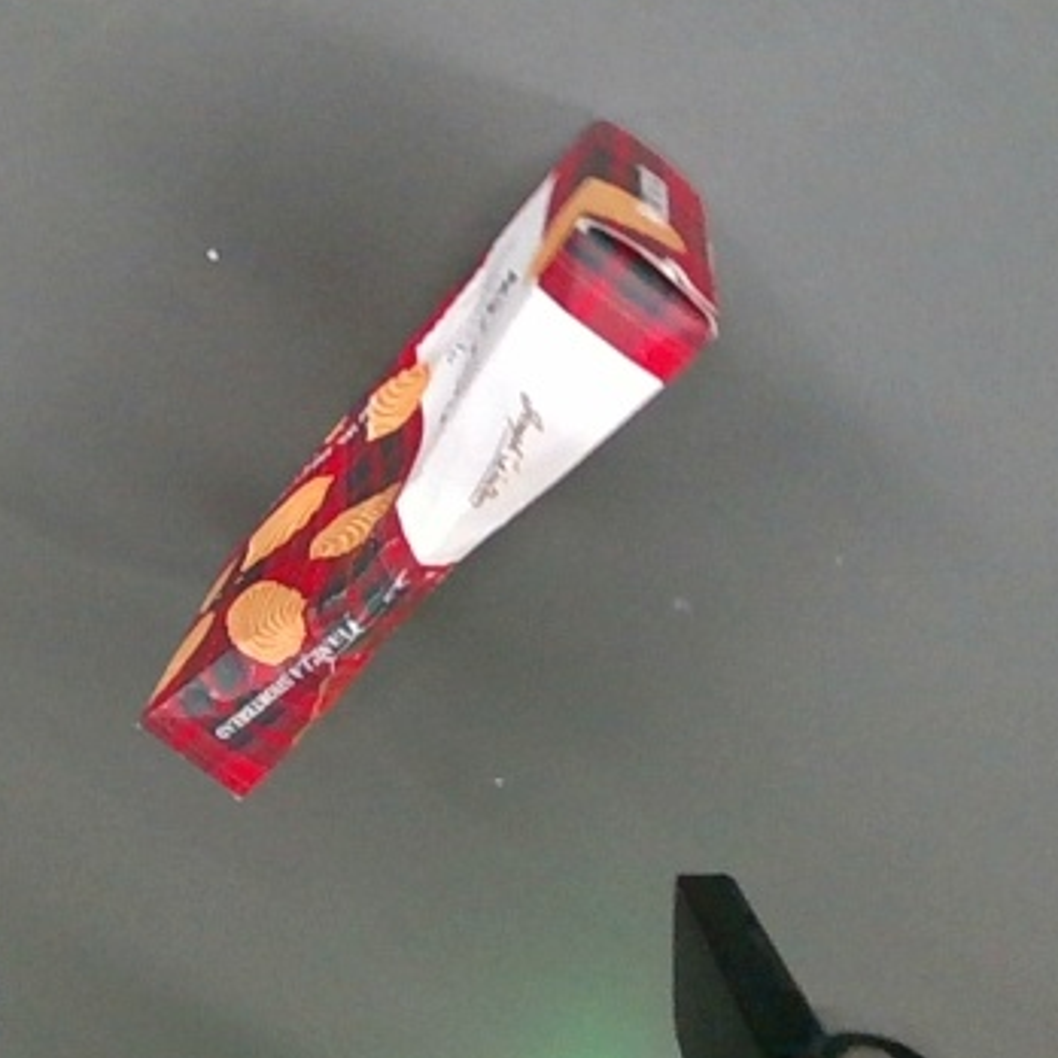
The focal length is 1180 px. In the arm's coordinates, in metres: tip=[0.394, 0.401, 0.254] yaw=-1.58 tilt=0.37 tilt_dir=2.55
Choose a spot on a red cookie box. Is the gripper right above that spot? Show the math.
Red cookie box: at (433, 469)
Where the gripper would land: (478, 455)
Error right in the picture ~ -0.012 m
Error up in the picture ~ -0.005 m
Picture right, in the arm's axes = (cos(yaw), sin(yaw)) = (cos(-1.58), sin(-1.58)) = (-0.009, -1.000)
Picture up, in the arm's axes = (-sin(yaw), cos(yaw)) = (1.000, -0.009)
Move = error right * picture right + error up * picture up = -0.012 * (-0.009, -1.000) + (-0.005) * (1.000, -0.009) = (-0.005, 0.012) m
Goal = tip + move = (0.394, 0.401) + (-0.005, 0.012) = (0.389, 0.413) m
Distance to move = sqrt((-0.005)**2 + 0.012**2) = 0.013 m
Lined up (within 0.02 m)? 0.013 < 0.02, so yes
